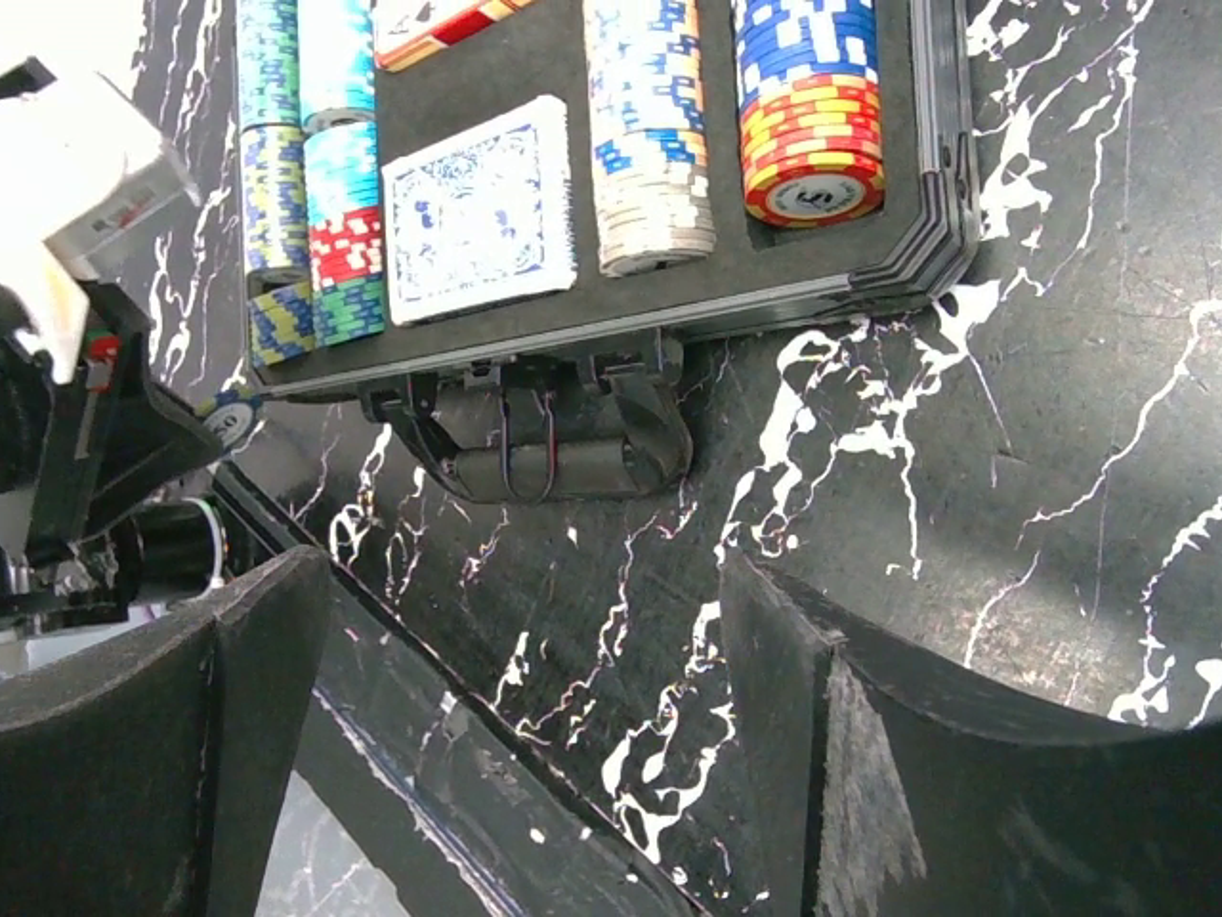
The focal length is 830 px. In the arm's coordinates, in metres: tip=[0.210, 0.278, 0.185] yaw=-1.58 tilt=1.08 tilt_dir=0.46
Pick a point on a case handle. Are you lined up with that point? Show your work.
Case handle: pixel (554, 440)
Where the gripper would land if lowered straight down: (855, 529)
Error right in the image ≈ -0.112 m
Error up in the image ≈ 0.034 m
Image right, in the arm's axes = (cos(yaw), sin(yaw)) = (cos(-1.58), sin(-1.58)) = (-0.009, -1.000)
Image up, in the arm's axes = (-sin(yaw), cos(yaw)) = (1.000, -0.009)
Move = error right × image right + error up × image up = -0.112 × (-0.009, -1.000) + 0.034 × (1.000, -0.009) = (0.035, 0.112) m
Goal = tip + move = (0.210, 0.278) + (0.035, 0.112) = (0.245, 0.390) m
Length of the move = √(0.035² + 0.112²) = 0.117 m
Lined up (within 0.02 m)? 0.117 ≥ 0.02, so no
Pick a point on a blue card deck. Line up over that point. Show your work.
Blue card deck: pixel (484, 211)
Where the gripper would land if lowered straight down: (855, 529)
Error right in the image ≈ -0.111 m
Error up in the image ≈ 0.116 m
Image right, in the arm's axes = (cos(yaw), sin(yaw)) = (cos(-1.58), sin(-1.58)) = (-0.009, -1.000)
Image up, in the arm's axes = (-sin(yaw), cos(yaw)) = (1.000, -0.009)
Move = error right × image right + error up × image up = -0.111 × (-0.009, -1.000) + 0.116 × (1.000, -0.009) = (0.117, 0.110) m
Goal = tip + move = (0.210, 0.278) + (0.117, 0.110) = (0.327, 0.388) m
Length of the move = √(0.117² + 0.110²) = 0.161 m
Lined up before the move (within 0.02 m)? 0.161 ≥ 0.02, so no
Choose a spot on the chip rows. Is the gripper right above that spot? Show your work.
Chip rows: pixel (650, 134)
Where the gripper would land if lowered straight down: (855, 529)
Error right in the image ≈ -0.034 m
Error up in the image ≈ 0.122 m
Image right, in the arm's axes = (cos(yaw), sin(yaw)) = (cos(-1.58), sin(-1.58)) = (-0.009, -1.000)
Image up, in the arm's axes = (-sin(yaw), cos(yaw)) = (1.000, -0.009)
Move = error right × image right + error up × image up = -0.034 × (-0.009, -1.000) + 0.122 × (1.000, -0.009) = (0.122, 0.033) m
Goal = tip + move = (0.210, 0.278) + (0.122, 0.033) = (0.332, 0.311) m
Length of the move = √(0.122² + 0.033²) = 0.126 m
Lined up (within 0.02 m)? 0.126 ≥ 0.02, so no
